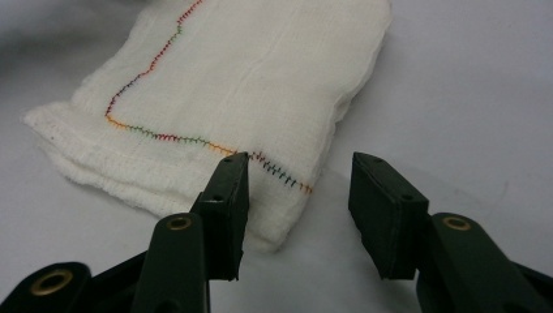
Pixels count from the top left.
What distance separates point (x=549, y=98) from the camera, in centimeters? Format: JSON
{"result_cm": 11.9}
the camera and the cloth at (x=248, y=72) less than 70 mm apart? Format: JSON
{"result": false}
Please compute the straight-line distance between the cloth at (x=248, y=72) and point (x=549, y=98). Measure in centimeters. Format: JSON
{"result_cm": 12.8}
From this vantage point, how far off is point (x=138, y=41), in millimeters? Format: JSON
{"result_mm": 166}
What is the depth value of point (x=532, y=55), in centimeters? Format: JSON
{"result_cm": 13.0}
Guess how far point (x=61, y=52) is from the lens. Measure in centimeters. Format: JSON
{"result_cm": 20.0}
